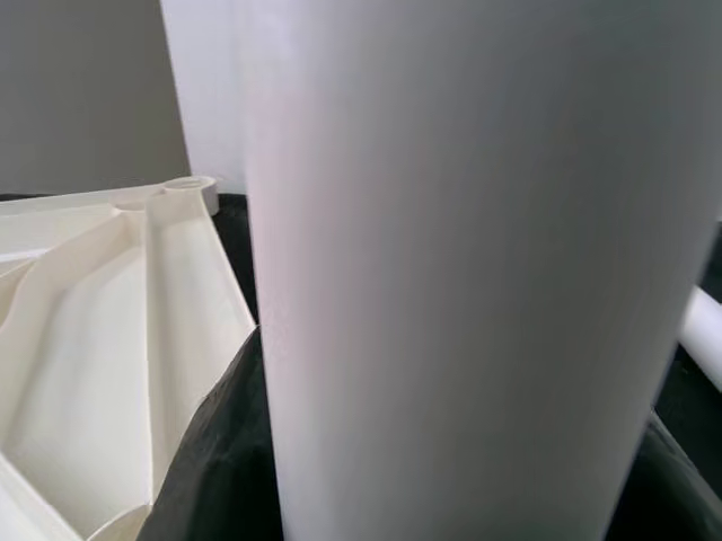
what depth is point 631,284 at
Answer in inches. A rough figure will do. 2
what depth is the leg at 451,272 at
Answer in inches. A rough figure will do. 2
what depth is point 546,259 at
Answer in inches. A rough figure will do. 2
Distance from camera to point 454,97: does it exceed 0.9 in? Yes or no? yes
